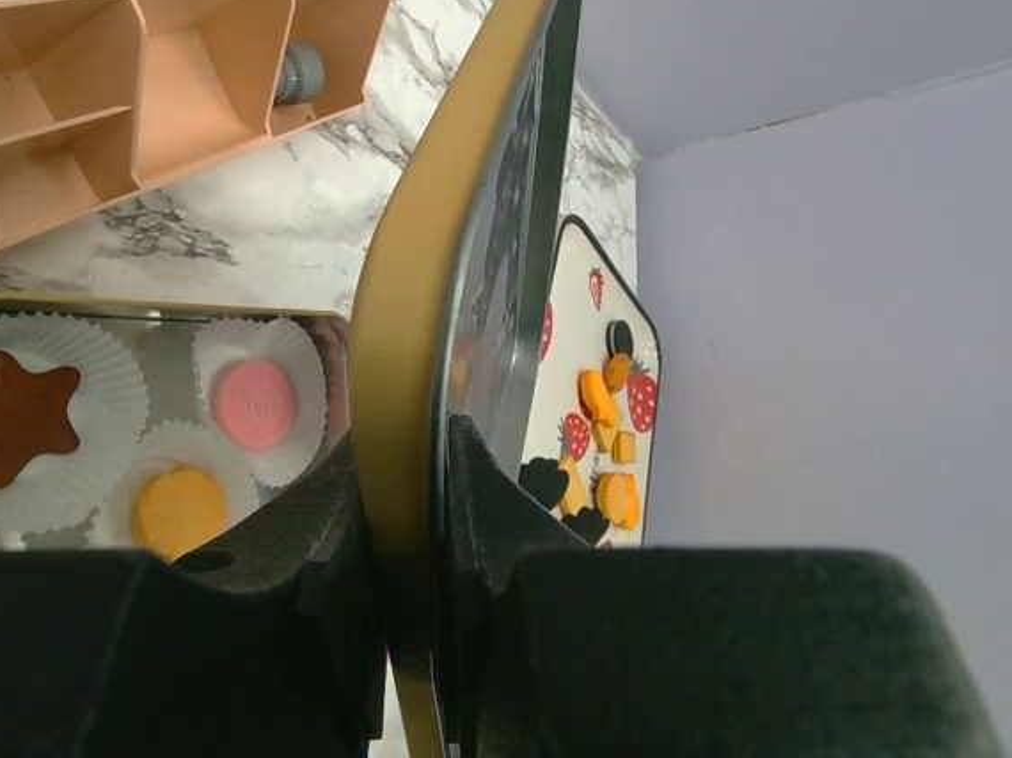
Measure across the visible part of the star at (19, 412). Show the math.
Physical size: about 4.3 cm
Opposite edges: (2, 486), (29, 372)
Size in the image = sqrt((29 - 2)^2 + (486 - 372)^2) = 117 px
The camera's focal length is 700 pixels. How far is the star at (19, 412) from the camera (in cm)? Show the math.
Depth = focal length * physical size / size in the image = 700 * 4.3 / 117 = 25.7 cm
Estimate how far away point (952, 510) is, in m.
0.626
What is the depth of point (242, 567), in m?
0.069
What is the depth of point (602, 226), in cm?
76.5
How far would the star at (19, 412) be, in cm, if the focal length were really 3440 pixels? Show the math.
Depth = focal length * physical size / size in the image = 3440 * 4.3 / 117 = 126.4 cm
